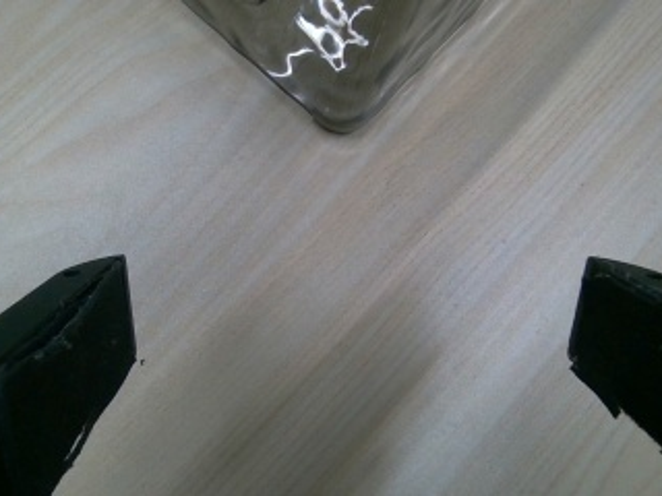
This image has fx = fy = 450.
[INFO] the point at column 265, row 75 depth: 14 centimetres
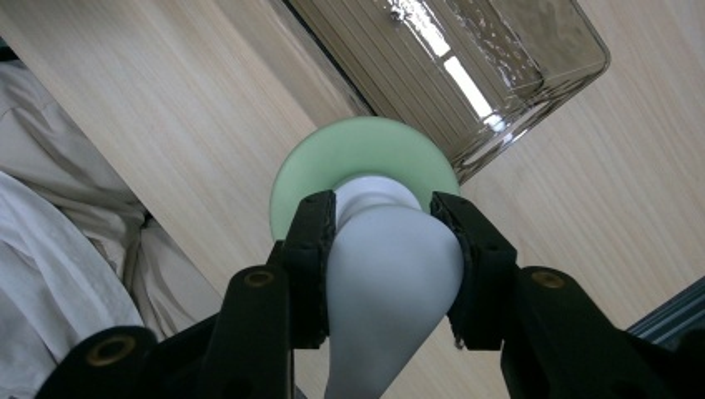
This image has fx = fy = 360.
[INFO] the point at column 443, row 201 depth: 12 centimetres
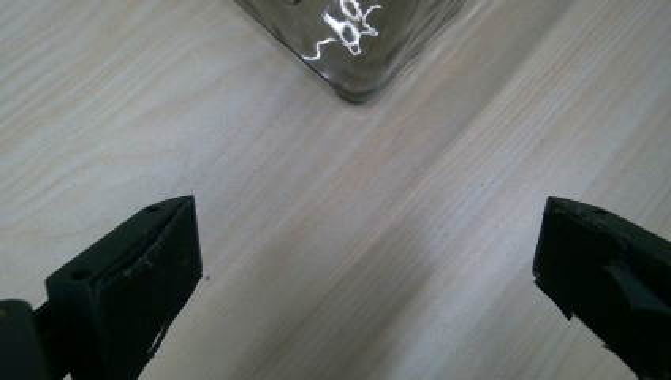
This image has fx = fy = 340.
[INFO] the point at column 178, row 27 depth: 15 centimetres
